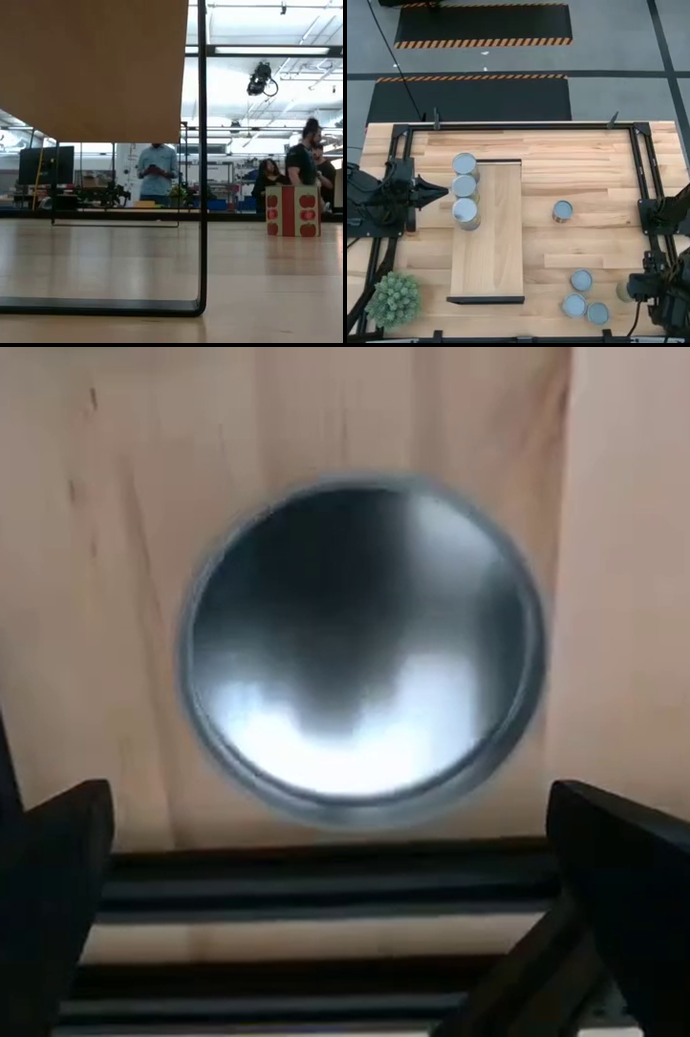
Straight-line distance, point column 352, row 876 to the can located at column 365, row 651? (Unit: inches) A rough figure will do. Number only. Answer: 3
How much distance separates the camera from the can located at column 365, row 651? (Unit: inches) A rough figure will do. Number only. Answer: 8
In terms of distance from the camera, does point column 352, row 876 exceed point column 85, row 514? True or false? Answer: True
